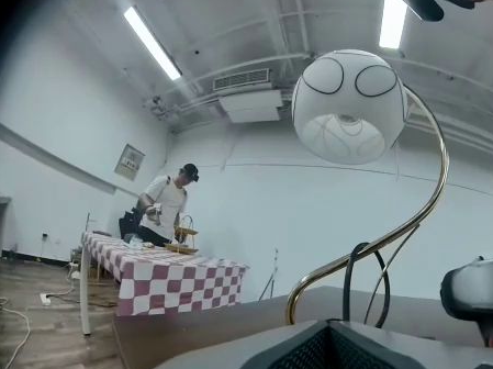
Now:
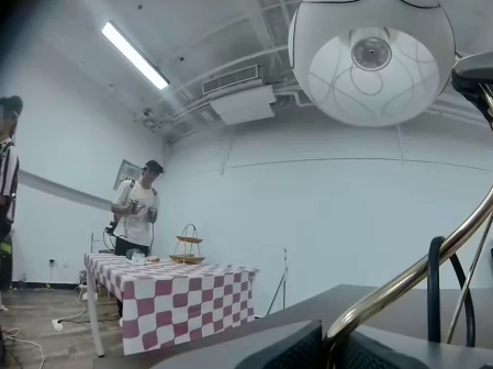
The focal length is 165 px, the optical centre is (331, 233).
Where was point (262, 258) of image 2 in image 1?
[253, 255]
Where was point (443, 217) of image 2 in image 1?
[431, 233]
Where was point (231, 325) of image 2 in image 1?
[218, 315]
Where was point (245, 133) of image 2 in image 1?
[249, 133]
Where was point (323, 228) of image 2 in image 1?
[315, 233]
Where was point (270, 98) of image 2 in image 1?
[278, 102]
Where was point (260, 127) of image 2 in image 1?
[265, 129]
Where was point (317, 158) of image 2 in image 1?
[316, 165]
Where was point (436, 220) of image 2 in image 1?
[424, 234]
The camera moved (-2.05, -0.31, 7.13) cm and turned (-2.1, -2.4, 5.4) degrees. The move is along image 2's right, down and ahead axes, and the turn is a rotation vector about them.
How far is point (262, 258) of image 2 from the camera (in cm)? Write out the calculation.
In image 1: (253, 255)
Lens distortion: small
Corrected for the turn = (253, 255) rotated by (2.1, 2.4, -5.4) degrees = (264, 255)
Parallax in y = 255 − 258 = -3 px, too small to triangulate
Estimated depth ≈ 191.9 cm
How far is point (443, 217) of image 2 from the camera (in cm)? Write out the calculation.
In image 1: (431, 233)
Lens distortion: too large to triangulate
Estimated depth ≈ 177.4 cm
